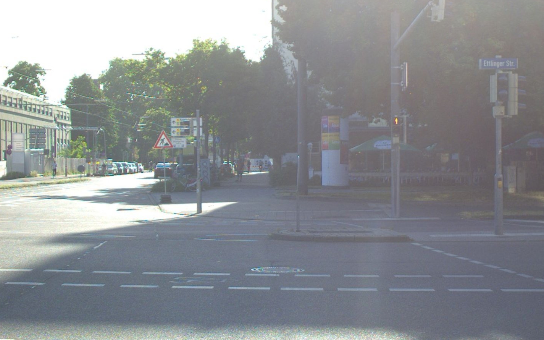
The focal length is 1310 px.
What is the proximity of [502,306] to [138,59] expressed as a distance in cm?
6591

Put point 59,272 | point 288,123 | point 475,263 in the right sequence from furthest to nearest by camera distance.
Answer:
1. point 288,123
2. point 475,263
3. point 59,272

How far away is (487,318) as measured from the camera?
13.7 meters

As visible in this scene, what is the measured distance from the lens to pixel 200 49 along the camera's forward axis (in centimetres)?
7620

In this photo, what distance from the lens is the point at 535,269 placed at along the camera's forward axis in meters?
19.3

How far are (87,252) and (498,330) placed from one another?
406 inches

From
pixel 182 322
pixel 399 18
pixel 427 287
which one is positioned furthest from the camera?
pixel 399 18

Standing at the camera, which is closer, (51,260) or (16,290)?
(16,290)

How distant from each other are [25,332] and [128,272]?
6350 mm

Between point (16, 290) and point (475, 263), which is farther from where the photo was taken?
point (475, 263)

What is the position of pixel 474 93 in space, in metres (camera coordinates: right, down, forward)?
(7.38, -2.79, 47.66)

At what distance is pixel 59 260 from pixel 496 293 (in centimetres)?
722

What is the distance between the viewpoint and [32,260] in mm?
19895

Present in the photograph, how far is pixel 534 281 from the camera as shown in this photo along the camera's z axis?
17.5 meters

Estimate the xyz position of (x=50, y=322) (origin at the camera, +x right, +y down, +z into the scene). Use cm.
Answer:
(-217, 149, 1287)

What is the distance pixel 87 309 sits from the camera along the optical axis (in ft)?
45.7

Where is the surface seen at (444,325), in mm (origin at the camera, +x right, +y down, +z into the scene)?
(1733, 1553, 13105)

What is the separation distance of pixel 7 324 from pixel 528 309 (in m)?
5.74

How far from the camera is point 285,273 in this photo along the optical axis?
728 inches

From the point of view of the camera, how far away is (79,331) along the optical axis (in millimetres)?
12184

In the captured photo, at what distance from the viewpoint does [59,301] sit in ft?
48.5

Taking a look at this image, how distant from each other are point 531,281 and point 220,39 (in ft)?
203

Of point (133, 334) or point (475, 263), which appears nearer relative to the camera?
point (133, 334)
